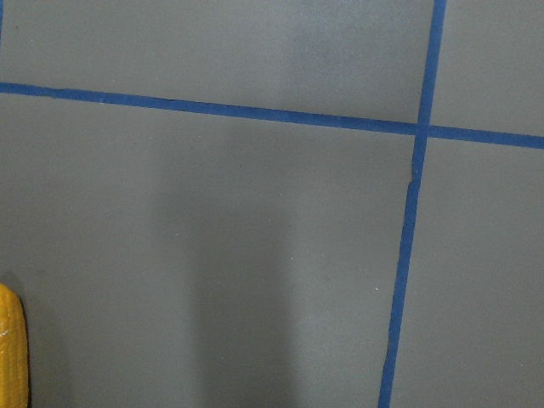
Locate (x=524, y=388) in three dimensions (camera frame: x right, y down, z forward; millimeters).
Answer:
(214, 158, 333)

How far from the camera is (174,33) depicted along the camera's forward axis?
0.351m

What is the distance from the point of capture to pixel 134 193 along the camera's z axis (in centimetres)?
36.1

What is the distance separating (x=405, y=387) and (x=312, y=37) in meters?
0.314

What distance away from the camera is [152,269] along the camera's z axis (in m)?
0.362

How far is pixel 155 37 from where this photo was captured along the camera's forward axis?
0.353m

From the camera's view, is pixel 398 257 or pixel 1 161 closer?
pixel 398 257

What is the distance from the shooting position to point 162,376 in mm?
365

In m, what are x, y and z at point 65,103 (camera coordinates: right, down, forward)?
(-0.193, -0.092, 0.364)

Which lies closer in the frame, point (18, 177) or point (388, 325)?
point (388, 325)

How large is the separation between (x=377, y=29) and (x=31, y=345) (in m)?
0.432

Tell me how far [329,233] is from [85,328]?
0.807ft

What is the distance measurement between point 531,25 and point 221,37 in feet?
0.851

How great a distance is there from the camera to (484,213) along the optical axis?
0.331m

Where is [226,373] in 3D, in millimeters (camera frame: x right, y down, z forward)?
(-42, 156, 359)

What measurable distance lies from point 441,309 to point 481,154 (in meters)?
0.136

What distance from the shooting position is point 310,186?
34.4 centimetres

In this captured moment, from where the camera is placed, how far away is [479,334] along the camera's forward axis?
0.335 metres

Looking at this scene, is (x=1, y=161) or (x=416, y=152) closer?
(x=416, y=152)

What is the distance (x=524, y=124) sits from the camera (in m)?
0.324

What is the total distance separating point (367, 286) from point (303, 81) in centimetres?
18.8
